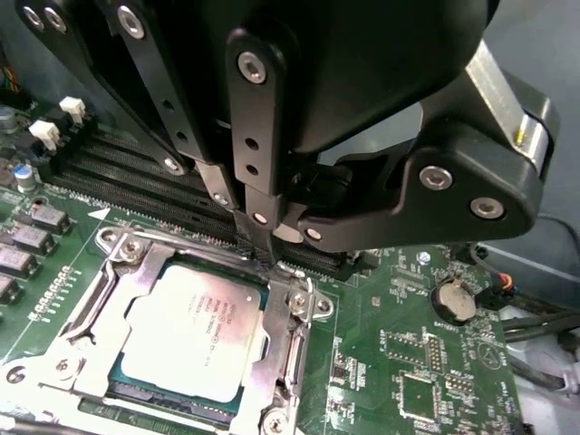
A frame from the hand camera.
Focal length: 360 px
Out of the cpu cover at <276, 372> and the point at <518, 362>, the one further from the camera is the point at <518, 362>.
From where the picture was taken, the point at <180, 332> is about 0.12 metres away.
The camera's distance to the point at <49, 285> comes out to 0.13 metres.
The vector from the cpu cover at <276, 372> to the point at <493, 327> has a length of 0.12 metres.
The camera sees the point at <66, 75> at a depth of 0.17 metres.
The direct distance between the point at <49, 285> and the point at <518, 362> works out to 0.22 metres.
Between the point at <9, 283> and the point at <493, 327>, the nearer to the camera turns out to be the point at <9, 283>.
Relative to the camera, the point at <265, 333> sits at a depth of 0.13 metres.
